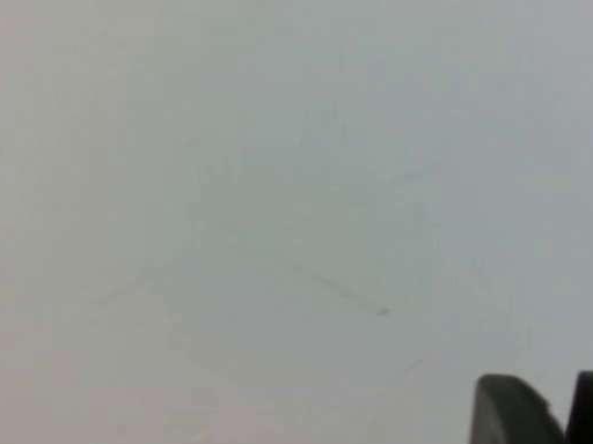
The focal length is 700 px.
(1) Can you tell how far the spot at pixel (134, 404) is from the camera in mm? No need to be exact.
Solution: The camera is 337 mm from the spot at pixel (134, 404).
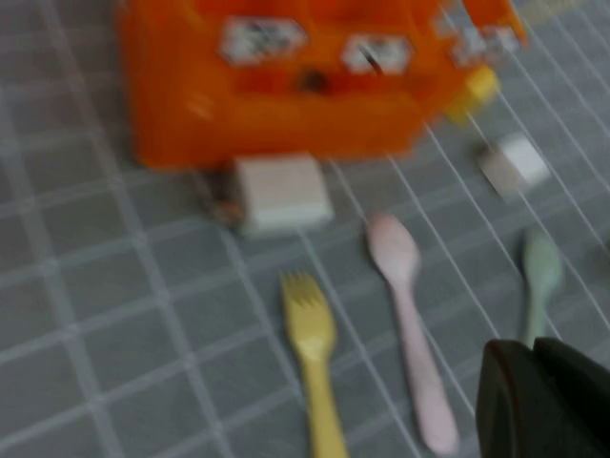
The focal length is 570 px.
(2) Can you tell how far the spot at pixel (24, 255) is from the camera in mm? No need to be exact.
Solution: The camera is 316 mm from the spot at pixel (24, 255).
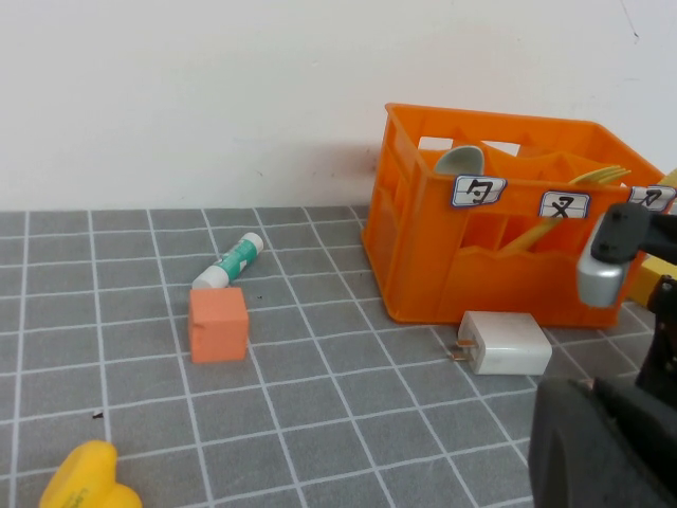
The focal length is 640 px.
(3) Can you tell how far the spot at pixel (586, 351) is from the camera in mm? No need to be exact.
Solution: The camera is 507 mm from the spot at pixel (586, 351).
